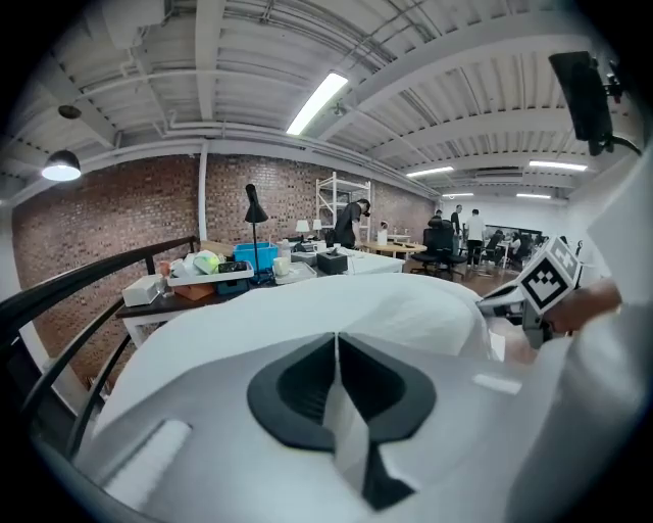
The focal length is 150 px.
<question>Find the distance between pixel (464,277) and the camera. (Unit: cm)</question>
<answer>Looks like 283.8 cm.</answer>
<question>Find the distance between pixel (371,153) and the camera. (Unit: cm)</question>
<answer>Looks like 336.4 cm.</answer>
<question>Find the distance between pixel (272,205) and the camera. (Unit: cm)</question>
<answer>Looks like 269.3 cm.</answer>
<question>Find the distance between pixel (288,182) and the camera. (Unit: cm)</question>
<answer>Looks like 277.3 cm.</answer>
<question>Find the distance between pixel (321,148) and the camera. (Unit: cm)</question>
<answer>Looks like 261.2 cm.</answer>
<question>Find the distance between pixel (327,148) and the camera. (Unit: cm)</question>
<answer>Looks like 264.2 cm.</answer>
